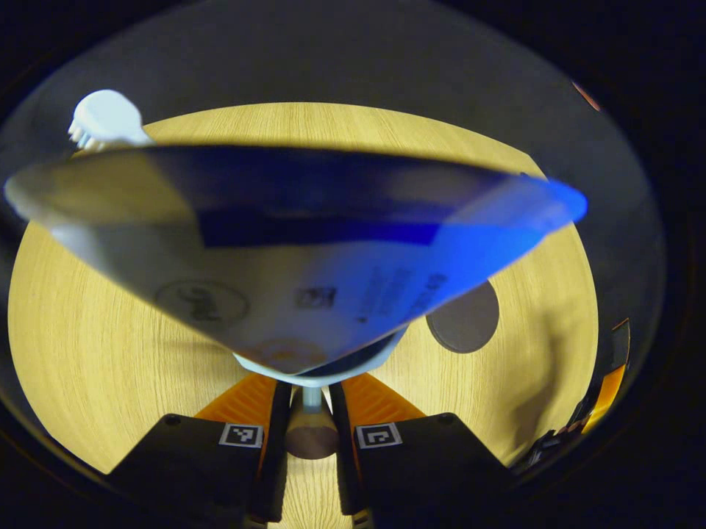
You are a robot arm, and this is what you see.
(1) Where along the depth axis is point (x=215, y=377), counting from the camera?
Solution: ~0.207 m
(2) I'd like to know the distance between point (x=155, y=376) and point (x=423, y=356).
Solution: ~0.340 m
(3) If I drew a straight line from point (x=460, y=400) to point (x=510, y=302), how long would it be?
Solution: ~0.182 m
